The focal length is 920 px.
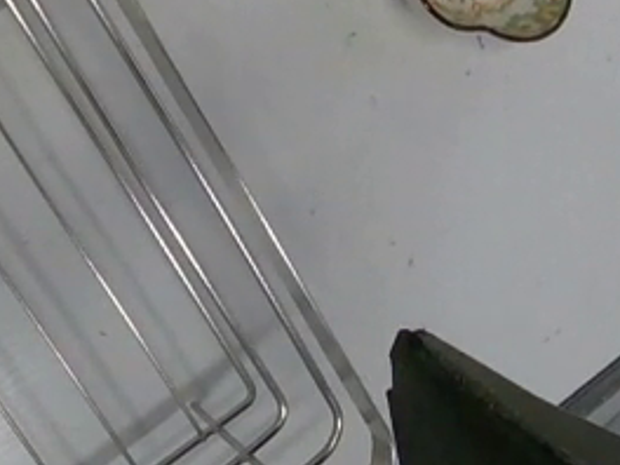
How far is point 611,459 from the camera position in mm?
97

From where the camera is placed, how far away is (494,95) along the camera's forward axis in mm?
453

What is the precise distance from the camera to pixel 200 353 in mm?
398

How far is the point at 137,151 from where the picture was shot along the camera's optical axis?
1.241 ft

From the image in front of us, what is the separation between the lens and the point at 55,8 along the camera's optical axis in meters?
0.358

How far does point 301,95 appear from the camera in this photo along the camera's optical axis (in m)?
0.409

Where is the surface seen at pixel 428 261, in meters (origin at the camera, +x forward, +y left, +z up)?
(0.445, -0.054, -0.014)

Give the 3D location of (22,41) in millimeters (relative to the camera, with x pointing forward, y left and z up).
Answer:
(353, 114, 76)

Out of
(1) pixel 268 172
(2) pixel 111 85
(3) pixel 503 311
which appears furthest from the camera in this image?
(3) pixel 503 311

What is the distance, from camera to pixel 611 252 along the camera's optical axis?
49.2cm

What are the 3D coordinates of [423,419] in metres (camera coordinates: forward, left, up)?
(0.135, -0.016, -0.027)

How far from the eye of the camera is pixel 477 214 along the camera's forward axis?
45.5cm

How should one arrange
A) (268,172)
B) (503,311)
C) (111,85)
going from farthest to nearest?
(503,311) → (268,172) → (111,85)

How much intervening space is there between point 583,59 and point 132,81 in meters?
0.228

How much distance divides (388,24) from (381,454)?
0.652ft

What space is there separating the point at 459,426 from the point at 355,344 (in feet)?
1.027

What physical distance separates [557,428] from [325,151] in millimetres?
317

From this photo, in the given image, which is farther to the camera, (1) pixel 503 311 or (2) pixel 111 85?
(1) pixel 503 311

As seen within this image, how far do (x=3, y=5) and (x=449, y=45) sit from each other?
20.4 cm

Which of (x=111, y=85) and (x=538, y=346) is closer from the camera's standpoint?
(x=111, y=85)

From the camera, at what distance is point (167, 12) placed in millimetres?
379

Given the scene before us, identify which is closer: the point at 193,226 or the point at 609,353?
the point at 193,226

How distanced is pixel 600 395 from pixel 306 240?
7.30 inches
